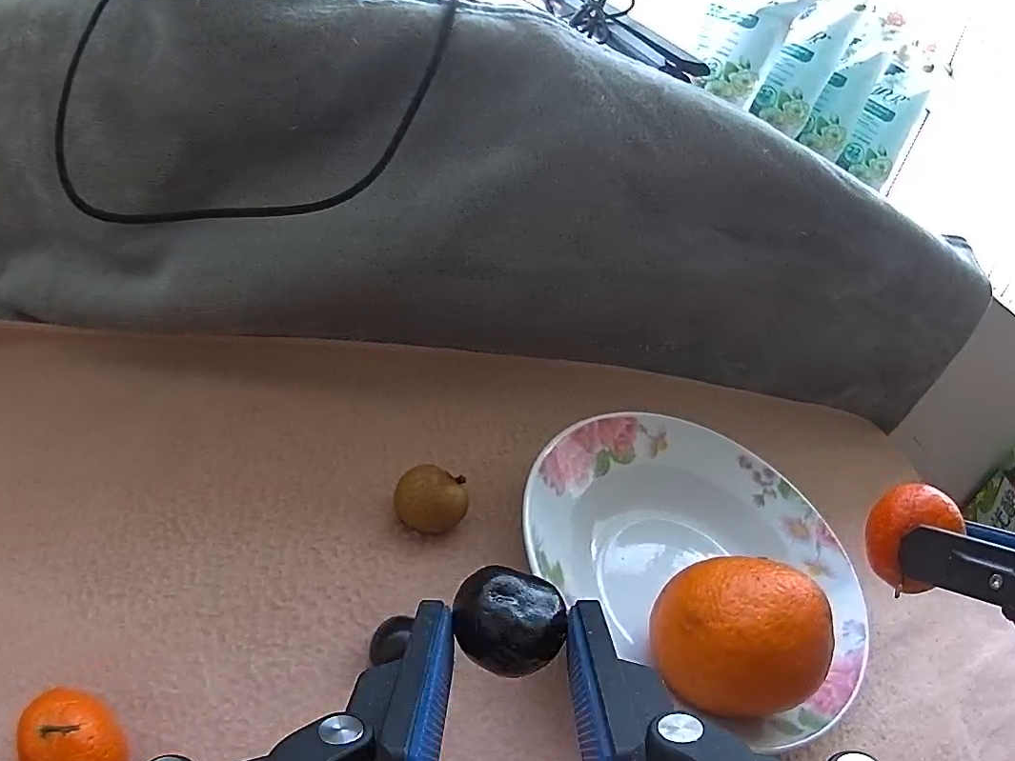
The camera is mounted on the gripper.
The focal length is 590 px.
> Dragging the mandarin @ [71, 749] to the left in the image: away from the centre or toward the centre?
away from the centre
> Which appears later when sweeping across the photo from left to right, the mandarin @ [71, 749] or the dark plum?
the dark plum
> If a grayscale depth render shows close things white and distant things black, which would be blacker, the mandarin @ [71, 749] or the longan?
the longan
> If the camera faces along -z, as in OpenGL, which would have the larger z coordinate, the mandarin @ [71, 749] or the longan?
the mandarin
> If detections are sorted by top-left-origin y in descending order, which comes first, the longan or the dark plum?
the dark plum
